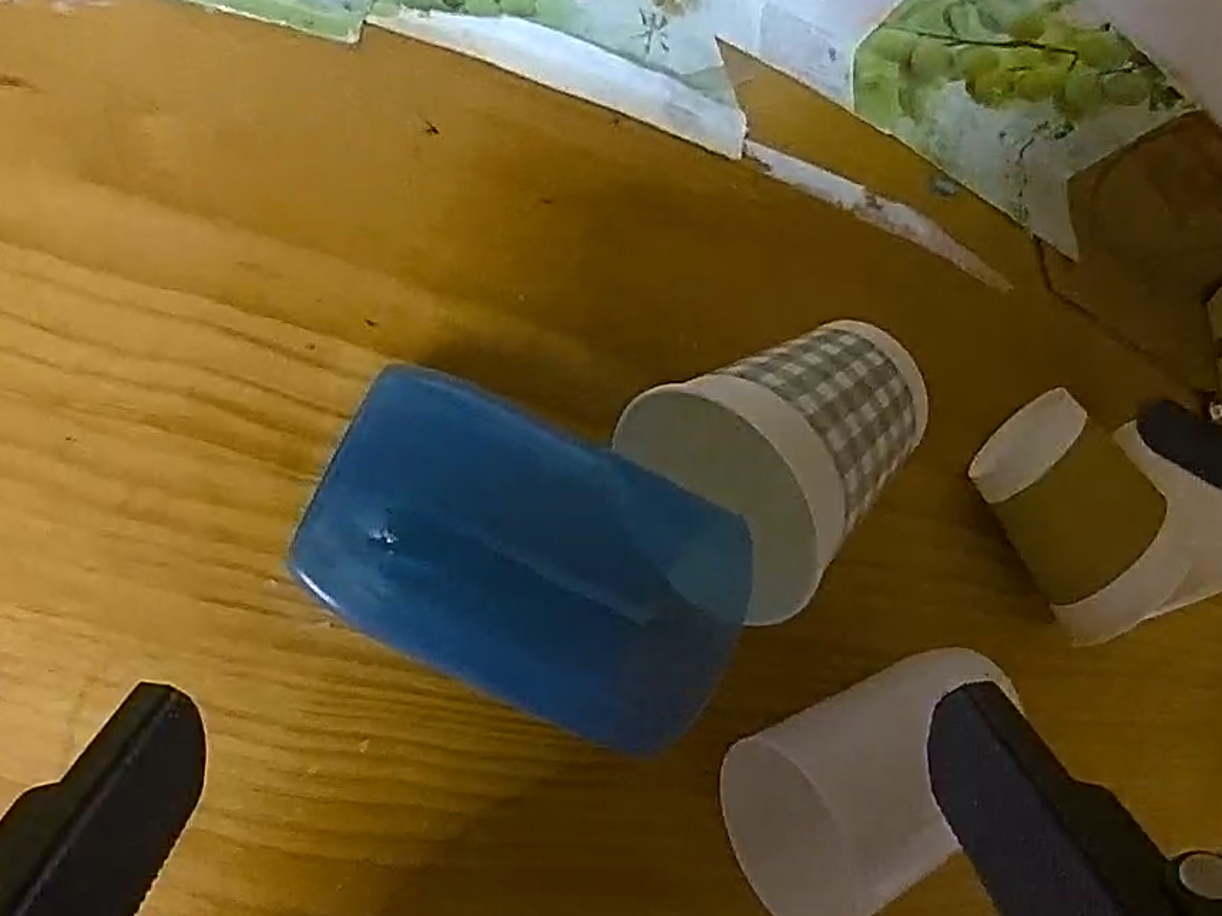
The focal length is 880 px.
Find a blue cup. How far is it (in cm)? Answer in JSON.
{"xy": [520, 559], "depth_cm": 18.8}
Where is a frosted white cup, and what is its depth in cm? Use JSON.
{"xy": [828, 804], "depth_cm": 20.0}
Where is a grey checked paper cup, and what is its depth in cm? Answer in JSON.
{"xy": [805, 430], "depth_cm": 21.7}
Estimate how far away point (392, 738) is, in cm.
22.1
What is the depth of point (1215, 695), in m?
0.363
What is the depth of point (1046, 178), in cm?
40.8
